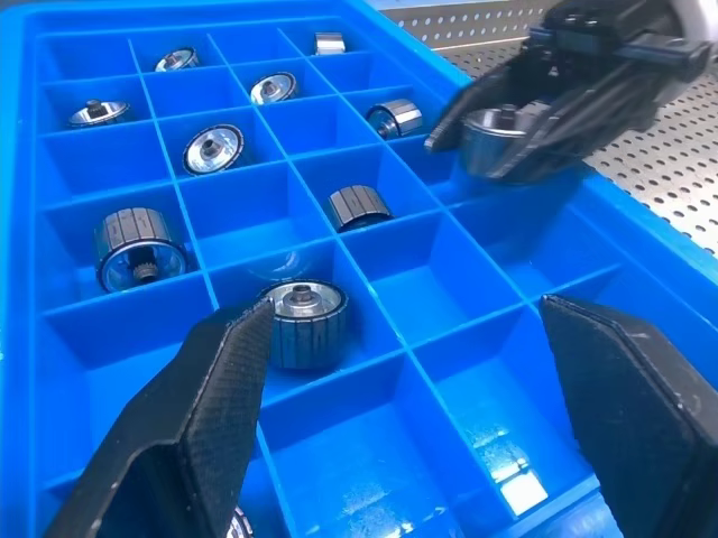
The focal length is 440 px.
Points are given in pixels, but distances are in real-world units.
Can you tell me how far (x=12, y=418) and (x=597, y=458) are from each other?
0.423 ft

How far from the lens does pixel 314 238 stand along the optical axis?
0.700ft

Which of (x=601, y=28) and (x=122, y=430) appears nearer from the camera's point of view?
(x=122, y=430)

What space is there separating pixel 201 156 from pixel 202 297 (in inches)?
3.73

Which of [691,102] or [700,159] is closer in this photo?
[700,159]

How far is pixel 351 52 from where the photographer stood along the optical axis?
0.307 meters

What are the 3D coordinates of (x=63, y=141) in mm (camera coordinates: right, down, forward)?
(-142, -63, 208)

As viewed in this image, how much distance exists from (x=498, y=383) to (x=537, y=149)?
98mm

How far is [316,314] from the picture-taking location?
175 millimetres

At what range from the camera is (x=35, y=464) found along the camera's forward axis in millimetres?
104

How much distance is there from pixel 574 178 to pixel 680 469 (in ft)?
0.546

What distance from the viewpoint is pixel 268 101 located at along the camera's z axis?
27.6 centimetres

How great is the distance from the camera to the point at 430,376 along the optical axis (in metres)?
0.180

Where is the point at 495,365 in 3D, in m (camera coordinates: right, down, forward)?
(0.060, 0.042, 0.194)

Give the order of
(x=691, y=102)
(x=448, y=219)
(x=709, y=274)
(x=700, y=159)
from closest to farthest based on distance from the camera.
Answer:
1. (x=709, y=274)
2. (x=448, y=219)
3. (x=700, y=159)
4. (x=691, y=102)

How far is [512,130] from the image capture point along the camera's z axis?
0.184 meters

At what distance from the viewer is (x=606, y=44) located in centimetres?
17.7

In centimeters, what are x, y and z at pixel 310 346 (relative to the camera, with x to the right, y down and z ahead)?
(-2.0, 3.0, 17.5)

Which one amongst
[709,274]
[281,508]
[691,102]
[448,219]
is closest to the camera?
[281,508]

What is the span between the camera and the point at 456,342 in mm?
171

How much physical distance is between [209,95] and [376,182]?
125 millimetres

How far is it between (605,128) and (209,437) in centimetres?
18.2

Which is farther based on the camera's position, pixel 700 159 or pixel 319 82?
pixel 700 159
